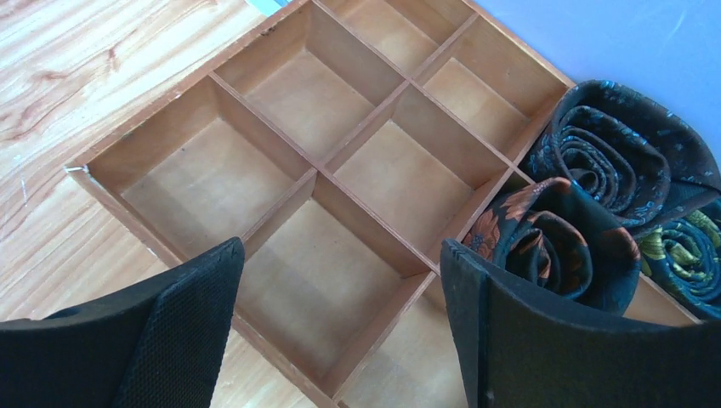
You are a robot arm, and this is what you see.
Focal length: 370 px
Along the viewing direction, how far away is the wooden divider tray near 315,174?
A. 115 mm
B. 66 mm
C. 200 mm
D. 350 mm
C

Find the distance between the spot at 93,27 and the camera.
A. 65 mm
B. 33 mm
C. 128 mm
D. 251 mm
D

Which is nearest the camera out of the spot at 354,262 and the spot at 383,222?
A. the spot at 383,222
B. the spot at 354,262
A

I want to know how far the wooden divider tray near 315,174 is from the spot at 613,291.
A. 173 mm
B. 120 mm
A

Checking: how far is the spot at 354,262 from the spot at 213,315?
A. 260 mm
B. 122 mm
C. 1186 mm
D. 555 mm
B

How far off is the spot at 383,222 from the spot at 93,27?
A. 72 mm
B. 132 mm
C. 243 mm
D. 448 mm
C

How far from the camera would you say the spot at 387,123 is?
A. 266 mm
B. 97 mm
C. 443 mm
D. 160 mm
A

